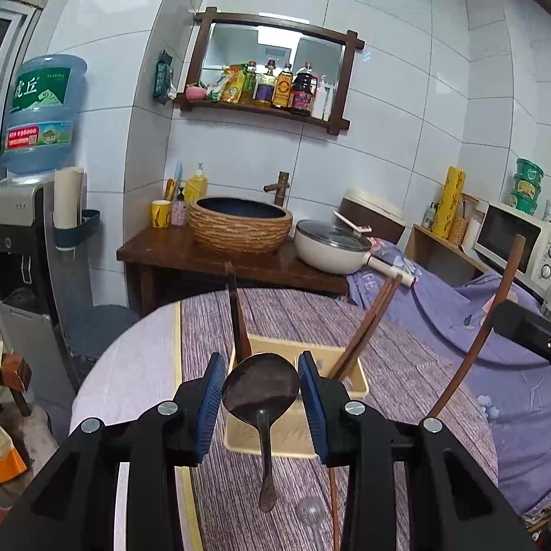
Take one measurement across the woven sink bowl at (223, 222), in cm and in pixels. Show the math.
Real size ≈ 34.7 cm
Edge pixels: (188, 222), (290, 228)
Size in the image = √((290 − 188)² + (228 − 222)²) = 102 px
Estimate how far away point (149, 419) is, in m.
0.070
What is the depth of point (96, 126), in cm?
62.8
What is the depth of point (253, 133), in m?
1.026
